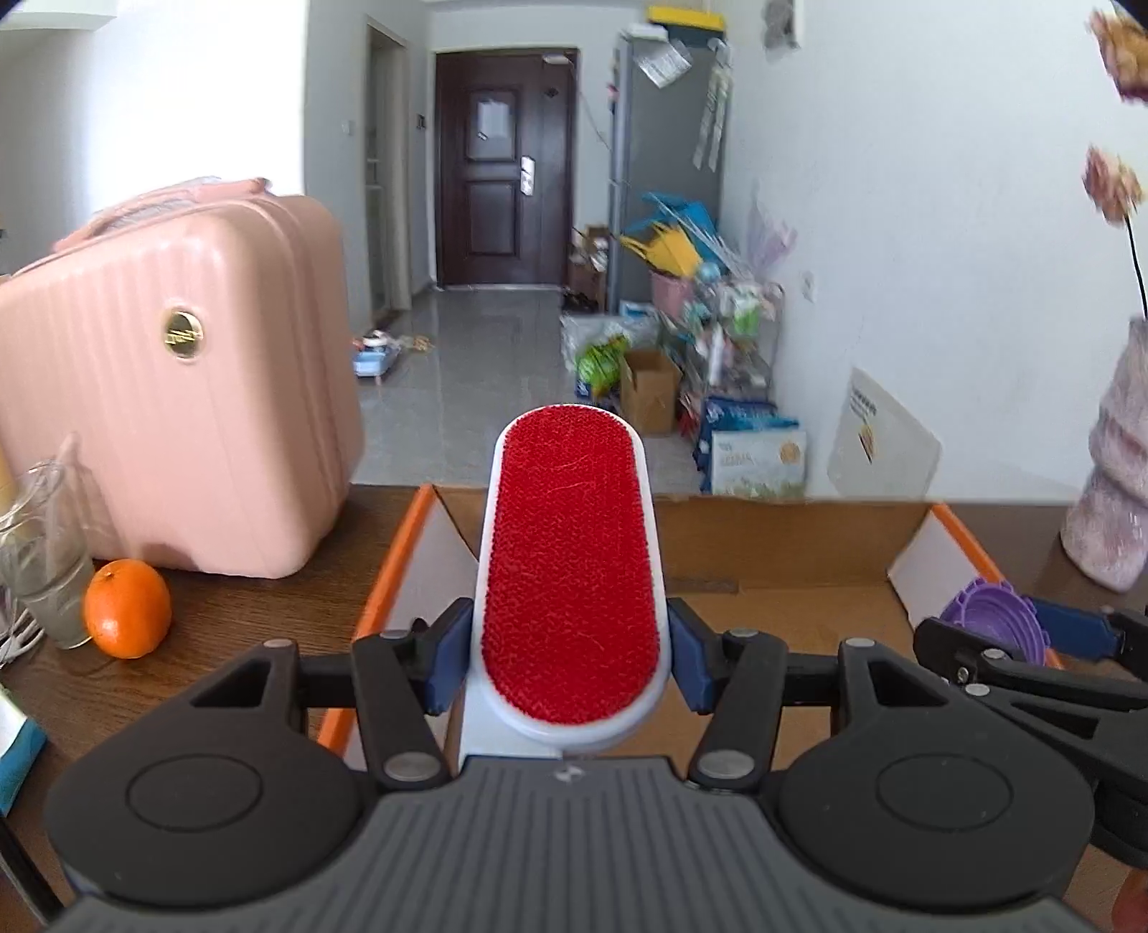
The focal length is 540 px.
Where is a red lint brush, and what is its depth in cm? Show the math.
Position in the image: (571, 575)
Endpoints: (477, 579), (665, 598)
Apparent size = sqrt((665 - 477)**2 + (598 - 579)**2) = 189 px
Actual size ~ 5.0 cm
Depth = focal length * actual size / apparent size = 540 * 5.0 / 189 = 14.3 cm
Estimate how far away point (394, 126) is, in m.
2.95
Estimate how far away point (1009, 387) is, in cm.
68.1
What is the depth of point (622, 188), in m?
2.41
